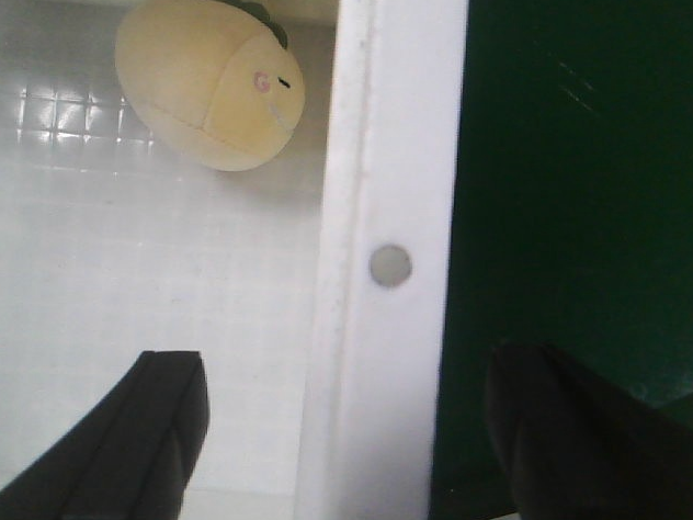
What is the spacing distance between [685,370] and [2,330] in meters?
0.375

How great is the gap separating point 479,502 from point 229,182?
21.3 cm

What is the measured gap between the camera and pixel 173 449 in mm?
90

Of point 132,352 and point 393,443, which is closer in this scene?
point 393,443

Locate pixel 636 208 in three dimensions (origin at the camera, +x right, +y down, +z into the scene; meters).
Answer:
(0.174, -0.031, 0.326)

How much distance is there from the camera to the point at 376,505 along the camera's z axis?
93 mm

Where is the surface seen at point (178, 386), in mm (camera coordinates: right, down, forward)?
(-29, 22, 94)

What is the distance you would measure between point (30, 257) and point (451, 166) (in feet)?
0.844

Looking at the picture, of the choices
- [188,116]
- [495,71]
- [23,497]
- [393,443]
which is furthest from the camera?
[495,71]

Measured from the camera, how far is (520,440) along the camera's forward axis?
0.093 meters

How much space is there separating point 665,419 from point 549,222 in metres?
0.258

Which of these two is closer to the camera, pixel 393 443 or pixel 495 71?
pixel 393 443

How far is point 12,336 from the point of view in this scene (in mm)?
281

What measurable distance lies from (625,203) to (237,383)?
9.73 inches

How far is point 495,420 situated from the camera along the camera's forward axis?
10.9cm

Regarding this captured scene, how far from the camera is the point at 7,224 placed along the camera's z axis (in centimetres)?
28.1

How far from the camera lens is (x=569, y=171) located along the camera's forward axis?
30.8 centimetres

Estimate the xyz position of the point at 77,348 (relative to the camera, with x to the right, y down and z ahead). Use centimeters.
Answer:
(-13.8, 4.5, 28.1)

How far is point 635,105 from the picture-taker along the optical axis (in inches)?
11.99

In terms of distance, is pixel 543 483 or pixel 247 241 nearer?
pixel 543 483

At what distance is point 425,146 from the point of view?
98mm

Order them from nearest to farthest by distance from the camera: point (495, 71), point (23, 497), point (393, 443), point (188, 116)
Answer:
1. point (23, 497)
2. point (393, 443)
3. point (188, 116)
4. point (495, 71)
